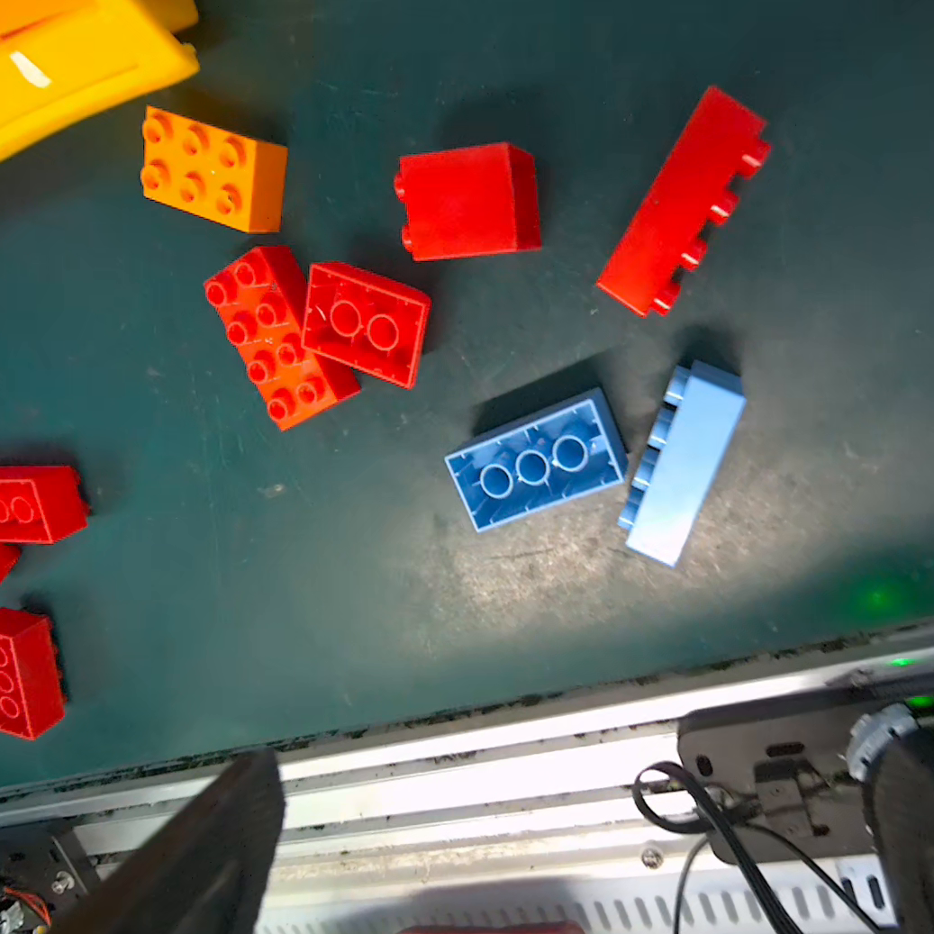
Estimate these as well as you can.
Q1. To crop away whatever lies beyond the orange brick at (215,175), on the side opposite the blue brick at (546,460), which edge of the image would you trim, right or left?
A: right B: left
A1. B

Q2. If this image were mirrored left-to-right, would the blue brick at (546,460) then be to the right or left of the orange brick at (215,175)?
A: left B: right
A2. A

